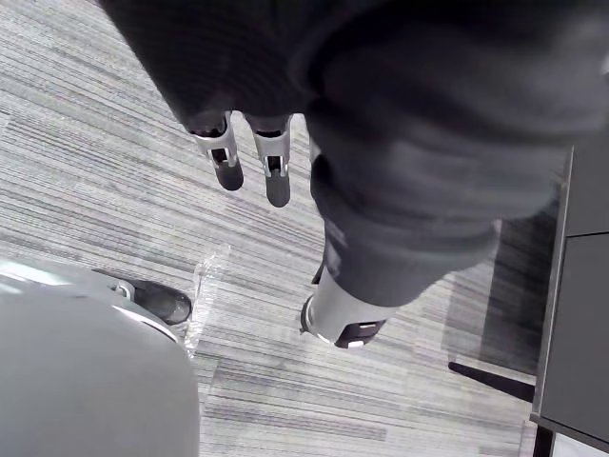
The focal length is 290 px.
### I wonder if the spot at [215, 265] is further away from the camera than the spot at [460, 163].
yes

### Camera distance of the spot at [297, 431]?
approx. 63.8cm

### Compute the depth of the spot at [572, 408] in camera coordinates.
approx. 51.5cm

### Depth reading at the spot at [588, 305]?
approx. 54.4cm

### How far away does the spot at [464, 181] sit from the point where this was shot?
approx. 6.0cm

### Calculate the distance from the spot at [588, 305] to the spot at [561, 408].
approx. 20.1cm

